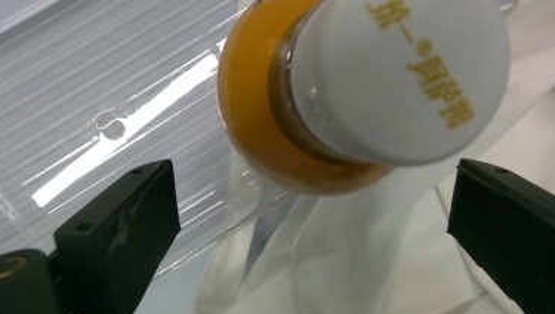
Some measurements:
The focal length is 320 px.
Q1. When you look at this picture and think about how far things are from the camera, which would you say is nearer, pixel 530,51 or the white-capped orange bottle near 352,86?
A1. the white-capped orange bottle near 352,86

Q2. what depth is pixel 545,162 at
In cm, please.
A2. 24 cm

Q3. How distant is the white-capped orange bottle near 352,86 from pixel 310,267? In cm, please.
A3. 18 cm

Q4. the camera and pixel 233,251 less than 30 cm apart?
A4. yes

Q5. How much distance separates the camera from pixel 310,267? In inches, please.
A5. 8 in

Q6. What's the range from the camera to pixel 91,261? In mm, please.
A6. 61 mm

